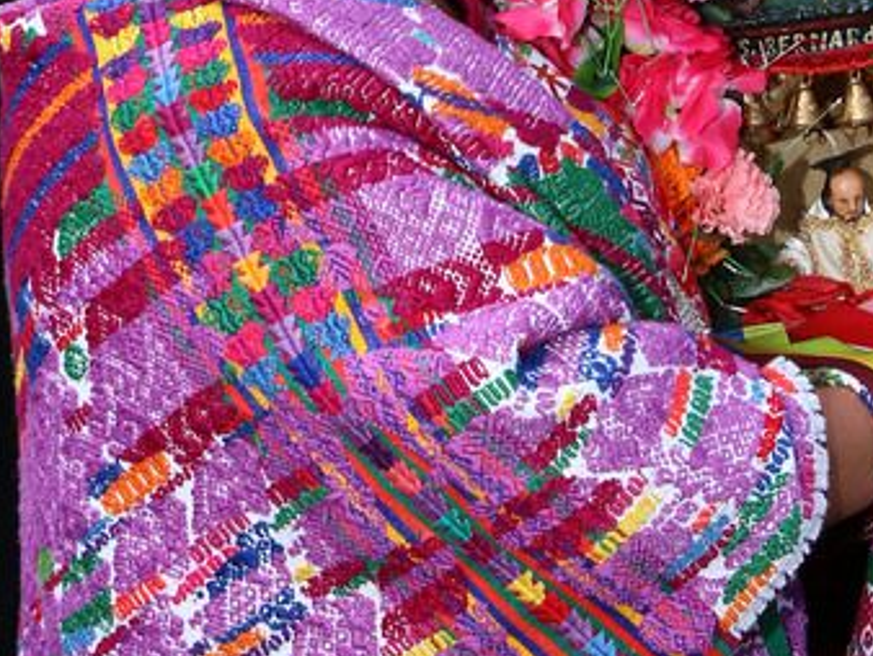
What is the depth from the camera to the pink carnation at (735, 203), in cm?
173.2
